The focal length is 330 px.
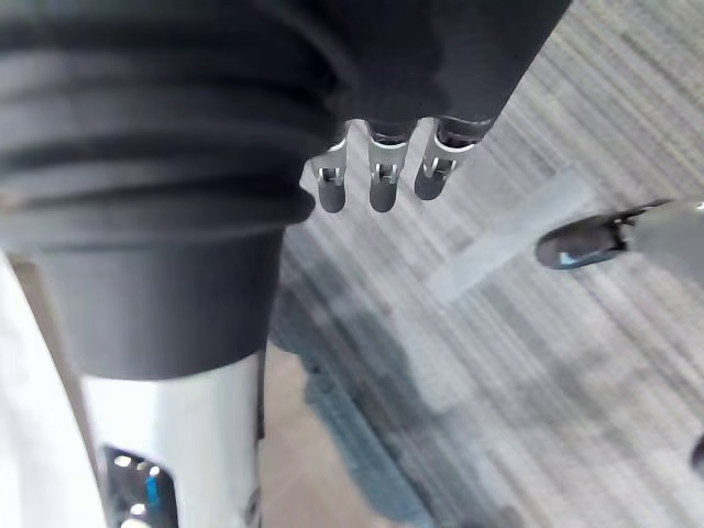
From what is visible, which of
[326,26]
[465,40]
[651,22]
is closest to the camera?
[326,26]

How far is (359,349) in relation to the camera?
674mm

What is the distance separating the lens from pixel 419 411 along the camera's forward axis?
2.051ft

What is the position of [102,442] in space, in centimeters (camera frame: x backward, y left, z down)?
(-6.4, 4.7, 3.2)

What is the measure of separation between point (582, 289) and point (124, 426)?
24.18 inches

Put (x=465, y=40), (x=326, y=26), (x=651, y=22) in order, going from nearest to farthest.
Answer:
(x=326, y=26), (x=465, y=40), (x=651, y=22)

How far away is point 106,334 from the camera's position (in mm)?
57

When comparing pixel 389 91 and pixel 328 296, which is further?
pixel 328 296

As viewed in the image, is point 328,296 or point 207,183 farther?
point 328,296

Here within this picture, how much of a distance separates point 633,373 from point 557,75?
46.7 centimetres

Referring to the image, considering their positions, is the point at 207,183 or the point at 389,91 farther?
the point at 389,91

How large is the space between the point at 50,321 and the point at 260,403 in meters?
0.53

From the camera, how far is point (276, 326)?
2.530 feet

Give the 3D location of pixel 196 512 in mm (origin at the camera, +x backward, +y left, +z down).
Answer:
(-67, 30, 48)

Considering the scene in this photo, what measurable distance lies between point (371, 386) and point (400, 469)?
16.3 cm

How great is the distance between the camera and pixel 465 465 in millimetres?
594

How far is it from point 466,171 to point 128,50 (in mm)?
604

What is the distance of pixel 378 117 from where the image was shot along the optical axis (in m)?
0.09

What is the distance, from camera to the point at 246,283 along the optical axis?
0.208 feet

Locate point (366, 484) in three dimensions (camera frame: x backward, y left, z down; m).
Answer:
(-0.673, -0.048, 0.422)

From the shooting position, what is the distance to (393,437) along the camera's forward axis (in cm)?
64.7

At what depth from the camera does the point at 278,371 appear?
774mm

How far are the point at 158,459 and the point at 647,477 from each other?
703mm
